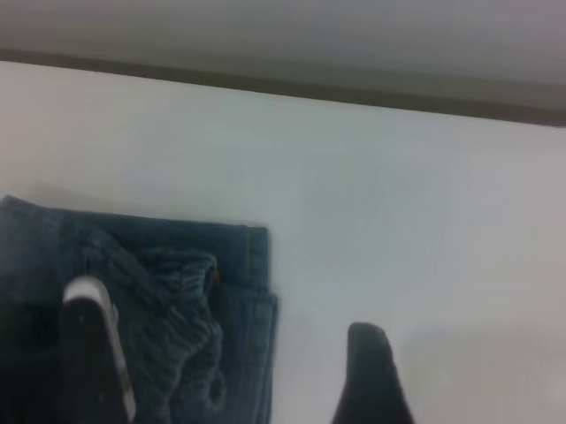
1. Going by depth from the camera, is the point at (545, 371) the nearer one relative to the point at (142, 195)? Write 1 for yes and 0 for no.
1
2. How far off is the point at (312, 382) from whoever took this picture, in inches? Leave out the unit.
17.7
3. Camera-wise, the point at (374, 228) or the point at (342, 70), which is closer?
point at (374, 228)
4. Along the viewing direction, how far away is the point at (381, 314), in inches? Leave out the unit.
18.1
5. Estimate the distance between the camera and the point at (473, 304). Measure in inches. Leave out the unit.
17.9
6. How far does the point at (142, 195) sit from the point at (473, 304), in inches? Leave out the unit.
12.3
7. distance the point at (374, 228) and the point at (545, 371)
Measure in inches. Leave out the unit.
7.0
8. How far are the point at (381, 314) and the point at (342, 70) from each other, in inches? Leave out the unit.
10.1
